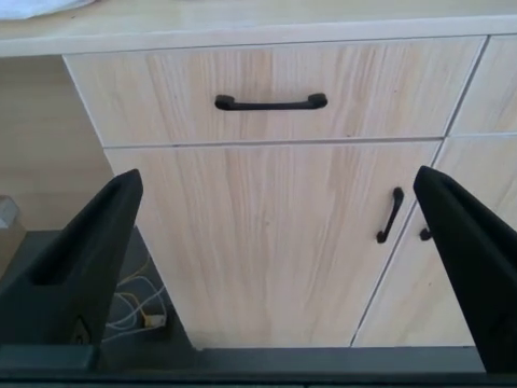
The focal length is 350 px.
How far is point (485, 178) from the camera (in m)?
0.576
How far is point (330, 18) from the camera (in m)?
0.377
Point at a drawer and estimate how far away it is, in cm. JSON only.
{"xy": [181, 97], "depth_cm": 42.1}
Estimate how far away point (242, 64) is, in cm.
39.0
